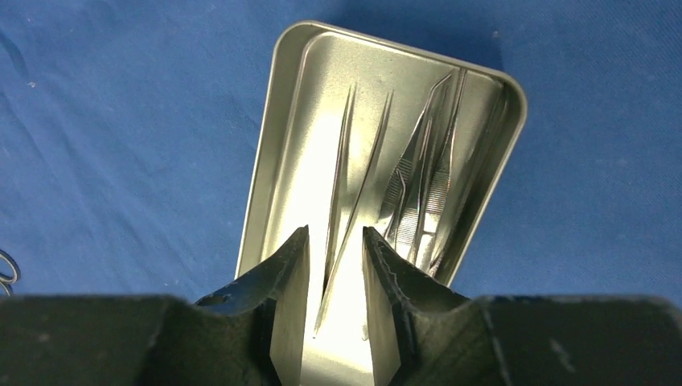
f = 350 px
> Estimate the camera's range to pixel <318, 227>.
[a] 17.2 cm [b] 28.0 cm
[a] 17.2 cm
> In this picture, how far from the camera is pixel <507, 94>?
[a] 12.6 cm [b] 8.5 cm
[a] 12.6 cm
> Find the distance between pixel <581, 141> and the camera.
[a] 12.8 cm [b] 3.0 cm [c] 6.2 cm
[a] 12.8 cm
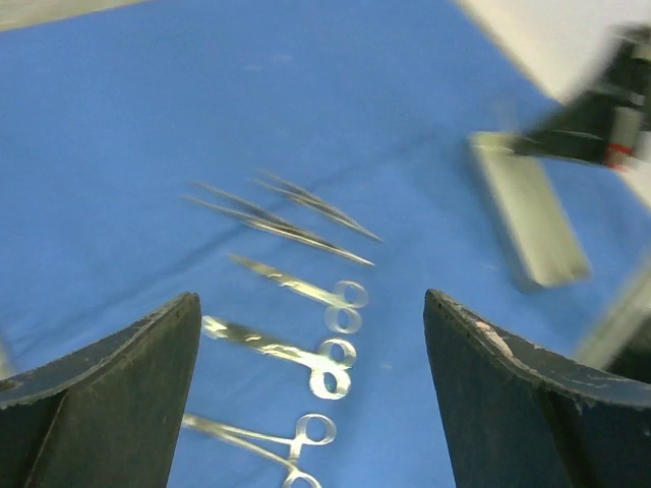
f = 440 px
> Estimate the camera's range to pixel <484, 154>.
[a] 26.6 cm [b] 81.3 cm [c] 38.6 cm [d] 56.0 cm
[d] 56.0 cm
> In this picture, how far from the camera is pixel <373, 97>?
[a] 119.3 cm [b] 54.4 cm
[b] 54.4 cm
> Find the distance between pixel <535, 174> and the camera.
[a] 56.2 cm [b] 84.1 cm
[a] 56.2 cm
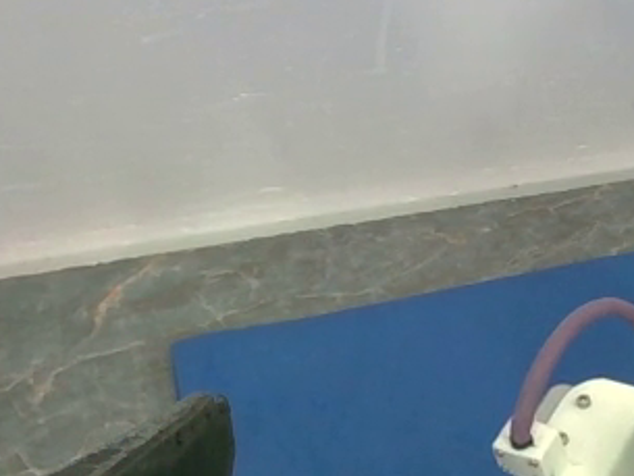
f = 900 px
> Estimate the camera's range to pixel <620, 462>.
[a] 64.5 cm [b] 31.4 cm
[b] 31.4 cm
> In this picture, how far from the camera is pixel <75, 86>?
[a] 62.6 cm [b] 97.7 cm
[a] 62.6 cm
> Find the distance between pixel <219, 312> and the camera.
[a] 104.8 cm [b] 63.8 cm
[b] 63.8 cm
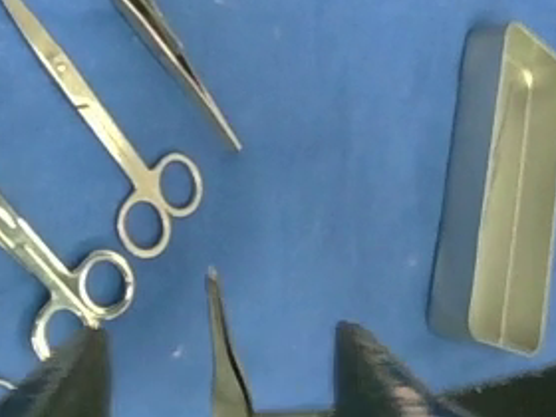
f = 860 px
> Estimate the camera's range to pixel <499, 68>.
[a] 53.1 cm [b] 14.4 cm [c] 27.7 cm
[a] 53.1 cm
> In this picture, how far from the camera is pixel <515, 175>?
[a] 124.9 cm [b] 58.6 cm
[b] 58.6 cm
> Find the distance between pixel <221, 263> and the camera.
[a] 39.9 cm [b] 74.2 cm
[a] 39.9 cm
